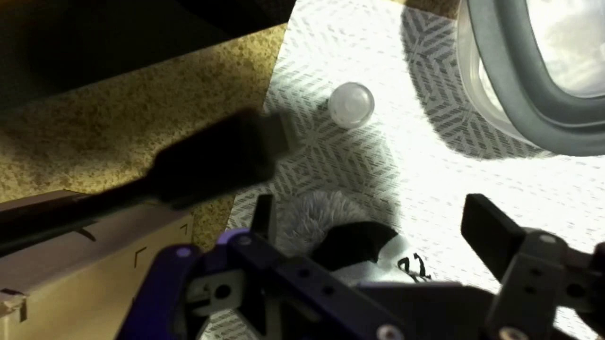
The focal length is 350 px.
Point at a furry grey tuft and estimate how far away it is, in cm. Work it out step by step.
Location: (320, 210)
Endpoints: (302, 194), (325, 236)
Span in the image = sqrt((325 - 302)^2 + (236 - 194)^2) = 48 px
Physical span: about 4.3 cm
Distance = focal length * physical span / span in the image = 350 * 4.3 / 48 = 31.4 cm
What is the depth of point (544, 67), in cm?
21.4
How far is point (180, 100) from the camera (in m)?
0.344
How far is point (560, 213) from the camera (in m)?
0.308
